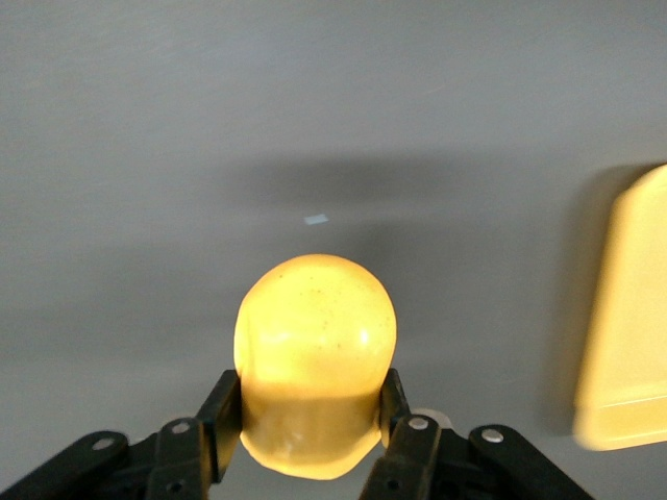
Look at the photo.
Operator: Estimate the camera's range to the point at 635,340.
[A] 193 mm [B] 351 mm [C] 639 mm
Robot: B
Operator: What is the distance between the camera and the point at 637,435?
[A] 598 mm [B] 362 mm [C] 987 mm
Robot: B
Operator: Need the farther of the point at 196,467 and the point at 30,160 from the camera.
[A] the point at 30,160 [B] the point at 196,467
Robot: A
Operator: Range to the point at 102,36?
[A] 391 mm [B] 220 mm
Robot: B
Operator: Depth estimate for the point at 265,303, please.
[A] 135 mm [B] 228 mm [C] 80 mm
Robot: A
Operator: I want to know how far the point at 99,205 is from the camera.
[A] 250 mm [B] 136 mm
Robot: A
